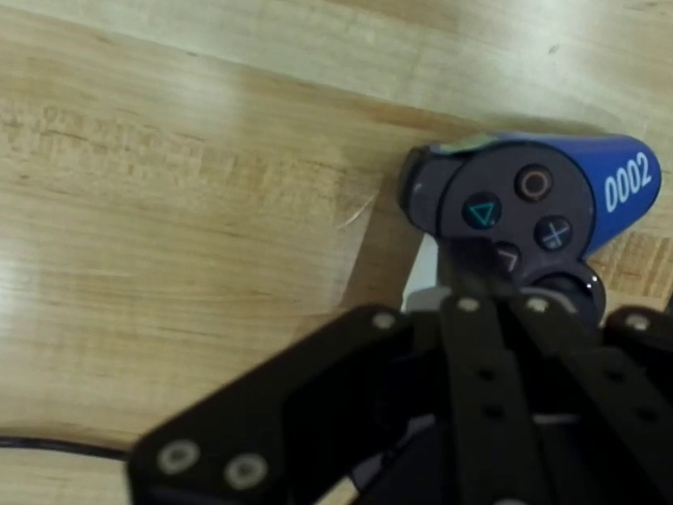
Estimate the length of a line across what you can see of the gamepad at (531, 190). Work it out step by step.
Real span ≈ 6.7 cm
Edges: (432, 144), (620, 232)
Span in the image = √((620 - 432)² + (232 - 144)²) = 208 px
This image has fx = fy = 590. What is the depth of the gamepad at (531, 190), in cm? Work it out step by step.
Distance = focal length × real span / span in the image = 590 × 6.7 / 208 = 19.0 cm
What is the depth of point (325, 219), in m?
0.214
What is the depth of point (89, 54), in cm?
18.4
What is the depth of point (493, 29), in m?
0.202
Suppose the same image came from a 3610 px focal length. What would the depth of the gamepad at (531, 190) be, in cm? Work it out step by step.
Distance = focal length × real span / span in the image = 3610 × 6.7 / 208 = 116.3 cm
